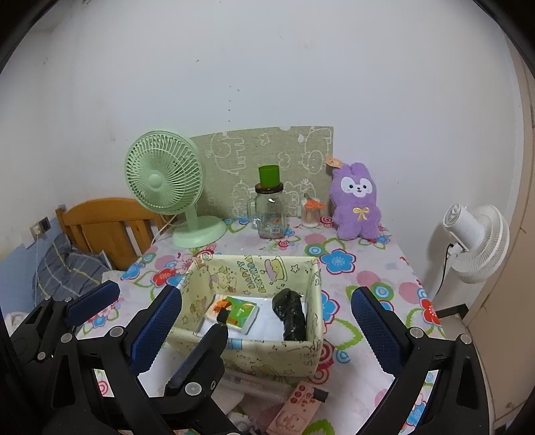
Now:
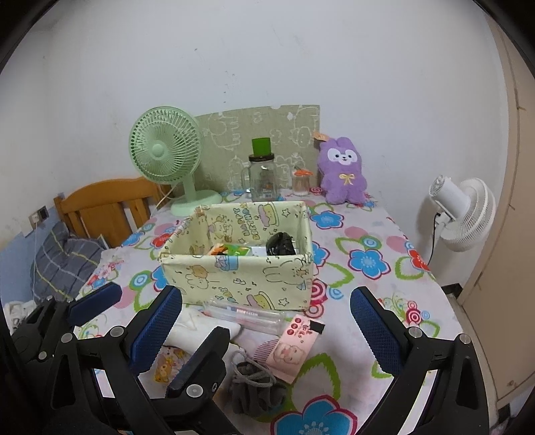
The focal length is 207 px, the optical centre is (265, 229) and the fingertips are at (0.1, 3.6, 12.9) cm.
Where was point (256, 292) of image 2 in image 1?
[260, 364]
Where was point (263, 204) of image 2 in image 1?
[270, 259]
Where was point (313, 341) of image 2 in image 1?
[316, 410]
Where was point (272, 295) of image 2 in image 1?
[277, 367]
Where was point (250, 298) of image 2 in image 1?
[254, 368]
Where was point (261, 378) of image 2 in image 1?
out of view
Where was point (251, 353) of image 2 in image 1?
[254, 419]
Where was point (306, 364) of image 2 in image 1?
[307, 430]
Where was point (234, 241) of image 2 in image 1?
[238, 292]
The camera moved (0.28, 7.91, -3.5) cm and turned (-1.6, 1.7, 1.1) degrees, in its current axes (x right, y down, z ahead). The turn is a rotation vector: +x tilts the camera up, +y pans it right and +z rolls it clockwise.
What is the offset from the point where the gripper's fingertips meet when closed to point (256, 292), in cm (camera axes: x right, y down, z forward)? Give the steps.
Same point in image 1: (260, 364)
Lens distortion: too large to triangulate
Depth ≈ 25.0 cm
Right of the camera ≈ -1.2 cm
Down from the camera ≈ 7.9 cm
Offset = (right, down, depth) − fingertips = (-1.2, 7.9, 25.0) − (0.1, 3.6, 12.9) = (-1.3, 4.3, 12.1) cm
Is that point where the fingertips would close? no
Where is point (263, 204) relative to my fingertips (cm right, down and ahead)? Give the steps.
Same point in image 1: (270, 259)
Lens distortion: small
Without the rotation = (270, 259) rotated by (1.6, -1.7, -1.1) degrees = (264, 253)
Shift in y = 253 − 204 = 49 px
Pixels from centre = 253 − 229 = 24 px
Depth = (focal length × move down − pixels from centre × move ahead) ÷ shift = (207 × 7.91 − 24 × (-3.5)) ÷ 49 = (1637.37 − (-84)) ÷ 49 = 1721.37 ÷ 49 = 35.1 cm
Right of the camera = (x − centre x) × depth ÷ focal length = (263 − 265) × 35.1 ÷ 207 = -0.3 cm
Down from the camera = (y − centre y) × depth ÷ focal length = (204 − 229) × 35.1 ÷ 207 = -4.2 cm
Offset = (right, down, depth) − fingertips = (-0.3, -4.2, 35.1) − (0.1, 3.6, 12.9) = (-0.4, -7.8, 22.2) cm
Is that point where the fingertips would close? no
